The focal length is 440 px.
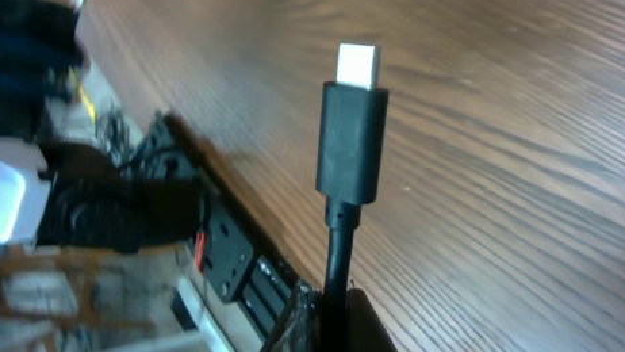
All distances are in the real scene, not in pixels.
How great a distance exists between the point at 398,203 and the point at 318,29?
16.8 centimetres

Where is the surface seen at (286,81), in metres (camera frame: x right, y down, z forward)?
(-0.023, -0.086, 0.398)

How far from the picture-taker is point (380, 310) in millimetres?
321

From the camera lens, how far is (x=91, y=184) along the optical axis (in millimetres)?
328

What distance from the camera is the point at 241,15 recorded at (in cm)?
45.0

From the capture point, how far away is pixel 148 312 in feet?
7.55

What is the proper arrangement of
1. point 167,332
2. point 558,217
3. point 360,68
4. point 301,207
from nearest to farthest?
point 360,68 < point 558,217 < point 301,207 < point 167,332

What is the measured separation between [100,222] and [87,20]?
0.56m

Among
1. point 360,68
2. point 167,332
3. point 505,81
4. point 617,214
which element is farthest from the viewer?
point 167,332

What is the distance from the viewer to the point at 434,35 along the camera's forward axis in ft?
0.96

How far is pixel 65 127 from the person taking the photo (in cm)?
340.6

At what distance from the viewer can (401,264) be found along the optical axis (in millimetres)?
310

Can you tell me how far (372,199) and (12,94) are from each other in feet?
13.35

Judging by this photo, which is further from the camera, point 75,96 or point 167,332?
point 75,96

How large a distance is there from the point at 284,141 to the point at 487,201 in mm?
192

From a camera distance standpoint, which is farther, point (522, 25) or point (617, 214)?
point (522, 25)

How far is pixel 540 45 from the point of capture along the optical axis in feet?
0.80

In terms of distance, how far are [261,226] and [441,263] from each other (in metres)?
0.18

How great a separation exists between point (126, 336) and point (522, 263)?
257.9cm

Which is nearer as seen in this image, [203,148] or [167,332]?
[203,148]

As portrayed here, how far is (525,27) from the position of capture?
0.824 ft

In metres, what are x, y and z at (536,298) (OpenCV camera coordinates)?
(0.128, 0.070, 0.246)

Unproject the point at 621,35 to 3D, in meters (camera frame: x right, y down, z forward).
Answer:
(0.164, -0.074, 0.216)
